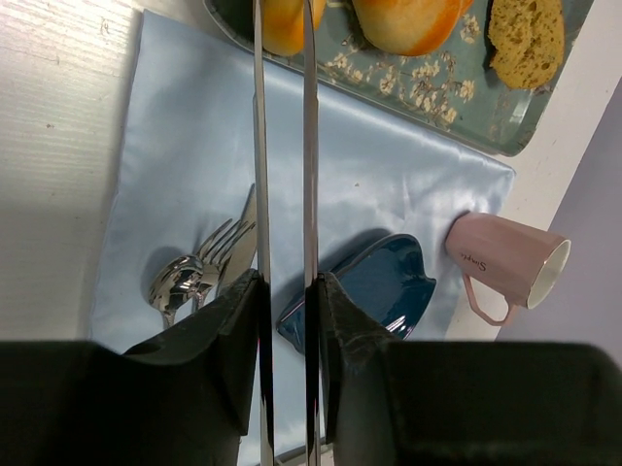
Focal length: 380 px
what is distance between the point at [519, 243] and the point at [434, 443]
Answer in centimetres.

42.7cm

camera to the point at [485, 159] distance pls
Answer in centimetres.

43.1cm

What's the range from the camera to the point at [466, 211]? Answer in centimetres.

45.8cm

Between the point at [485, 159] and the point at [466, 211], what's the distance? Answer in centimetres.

6.4cm

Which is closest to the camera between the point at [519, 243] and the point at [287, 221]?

The point at [287, 221]

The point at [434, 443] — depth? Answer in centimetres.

2.9cm

